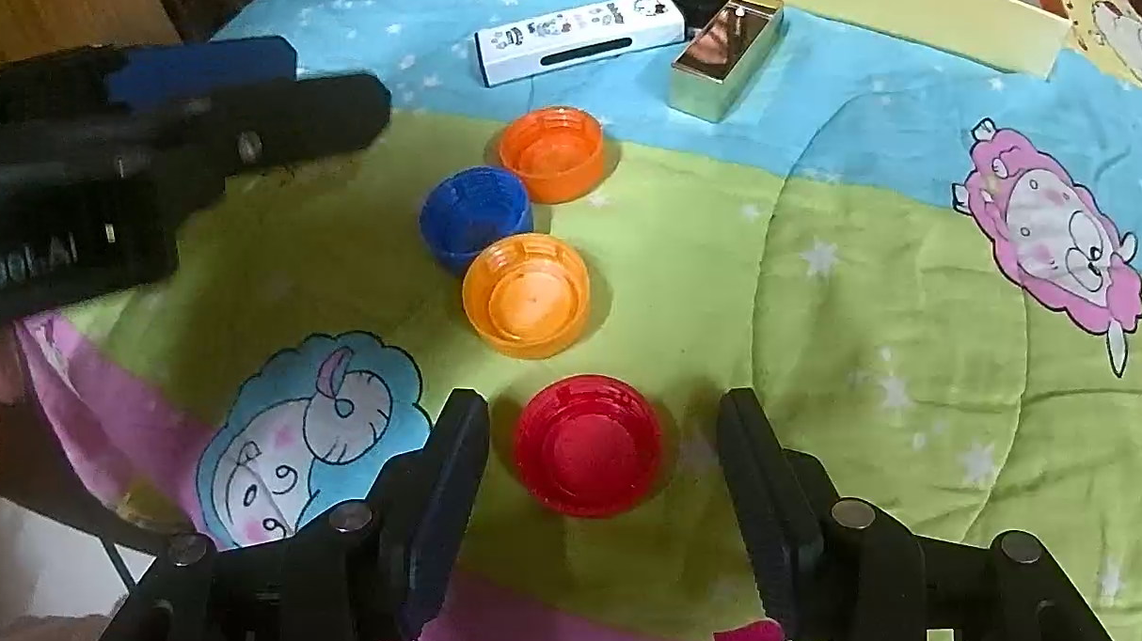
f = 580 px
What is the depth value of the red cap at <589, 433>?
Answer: about 12.2 centimetres
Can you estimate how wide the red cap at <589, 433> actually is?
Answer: about 3.1 centimetres
